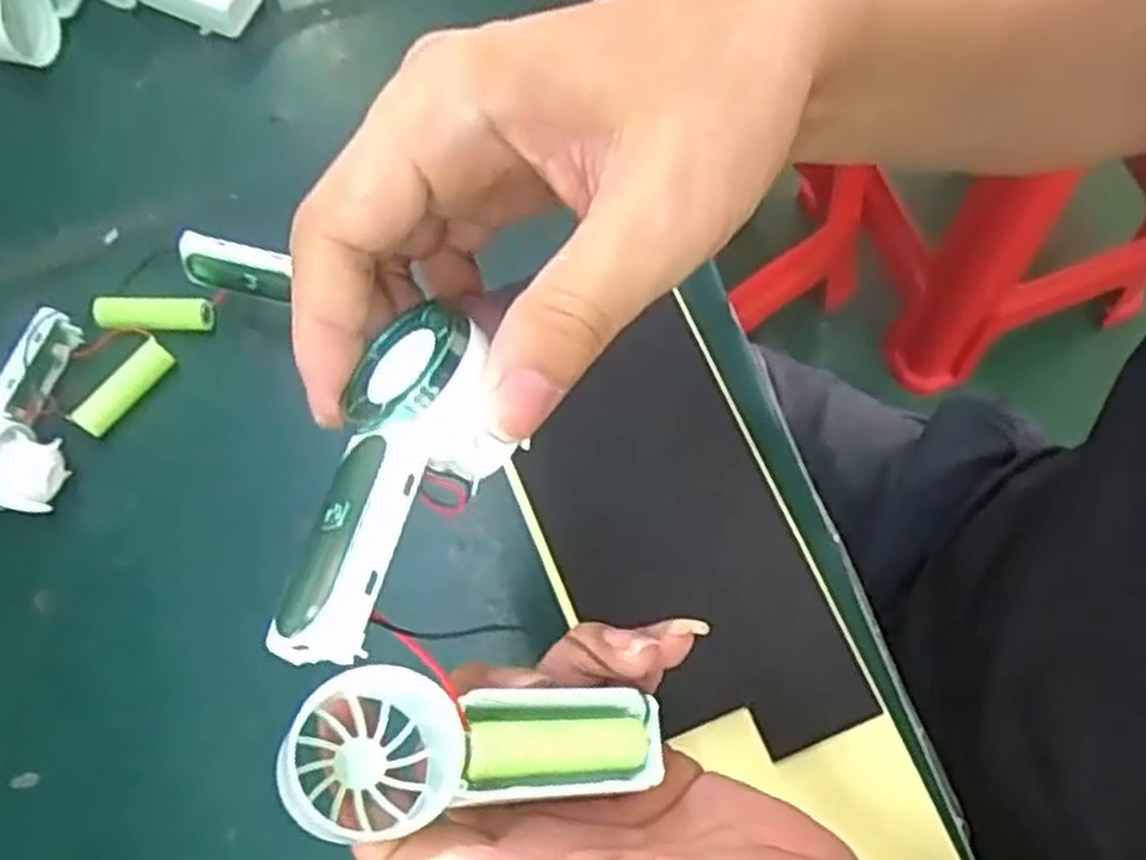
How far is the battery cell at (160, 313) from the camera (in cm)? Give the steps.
Endpoints: (91, 316), (215, 316)
Actual span ≈ 5.7 cm
Span in pixels = 215 − 91 = 124 px
Focal length ≈ 900 px
Distance = focal length × actual span / span in pixels = 900 × 5.7 / 124 = 41.4 cm
